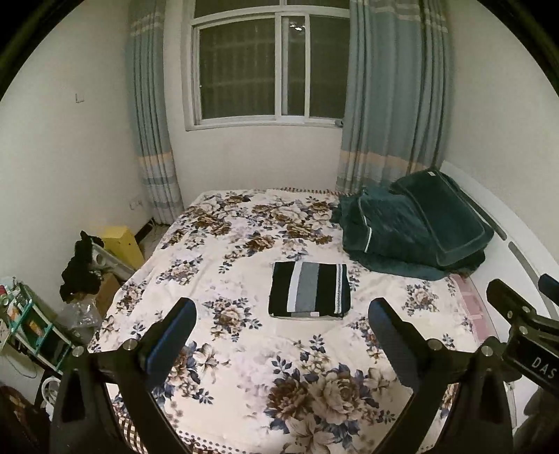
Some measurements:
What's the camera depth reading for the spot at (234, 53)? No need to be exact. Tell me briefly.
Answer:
Looks like 128 cm.
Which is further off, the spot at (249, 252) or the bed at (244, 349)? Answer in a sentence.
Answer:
The spot at (249, 252) lies farther out.
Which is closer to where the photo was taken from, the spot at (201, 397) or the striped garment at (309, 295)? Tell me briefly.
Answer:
The spot at (201, 397), it seems.
